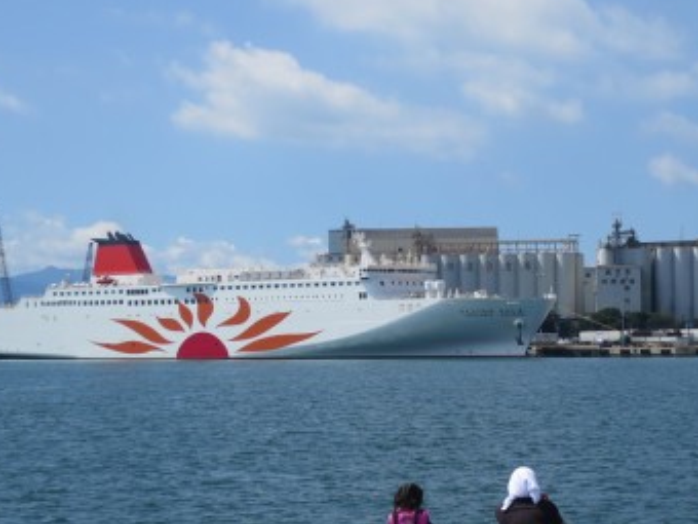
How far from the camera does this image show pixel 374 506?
16996 millimetres

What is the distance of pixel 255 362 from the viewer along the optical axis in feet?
252

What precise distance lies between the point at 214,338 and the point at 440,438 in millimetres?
50273

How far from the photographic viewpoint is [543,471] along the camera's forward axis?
828 inches

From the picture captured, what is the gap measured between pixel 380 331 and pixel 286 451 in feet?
147

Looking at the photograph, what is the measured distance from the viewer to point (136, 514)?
1687cm

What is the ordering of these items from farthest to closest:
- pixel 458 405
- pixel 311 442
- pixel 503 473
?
pixel 458 405 > pixel 311 442 > pixel 503 473

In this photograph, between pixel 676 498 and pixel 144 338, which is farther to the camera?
pixel 144 338

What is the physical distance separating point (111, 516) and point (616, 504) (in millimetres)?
6189

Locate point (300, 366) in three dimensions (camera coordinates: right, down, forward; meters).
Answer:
(-2.43, 5.29, 69.37)

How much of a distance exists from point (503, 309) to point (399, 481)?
50.9m

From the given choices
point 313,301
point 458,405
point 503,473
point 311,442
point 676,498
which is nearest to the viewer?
point 676,498

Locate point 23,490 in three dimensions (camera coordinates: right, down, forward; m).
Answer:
(-4.66, 3.27, 19.87)

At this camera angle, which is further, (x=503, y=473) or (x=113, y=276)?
(x=113, y=276)

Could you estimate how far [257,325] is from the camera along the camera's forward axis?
7343 cm

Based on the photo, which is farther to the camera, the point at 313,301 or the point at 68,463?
the point at 313,301

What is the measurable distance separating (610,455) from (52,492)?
9.41 metres

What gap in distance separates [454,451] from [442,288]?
1870 inches

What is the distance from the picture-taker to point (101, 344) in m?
80.0

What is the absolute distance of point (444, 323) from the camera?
6903 cm

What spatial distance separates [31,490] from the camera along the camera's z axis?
19866mm

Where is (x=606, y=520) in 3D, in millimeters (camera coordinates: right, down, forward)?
(2915, 2930, 15340)

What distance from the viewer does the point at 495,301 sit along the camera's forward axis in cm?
6955
